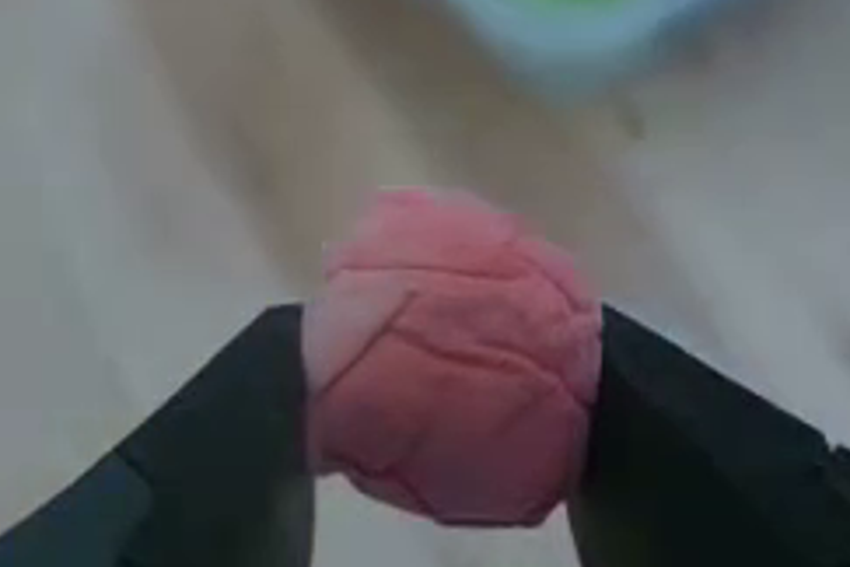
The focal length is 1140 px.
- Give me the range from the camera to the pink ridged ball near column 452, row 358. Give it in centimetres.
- The depth is 9.0 centimetres.
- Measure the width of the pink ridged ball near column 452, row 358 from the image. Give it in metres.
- Somewhere near 0.024 metres.
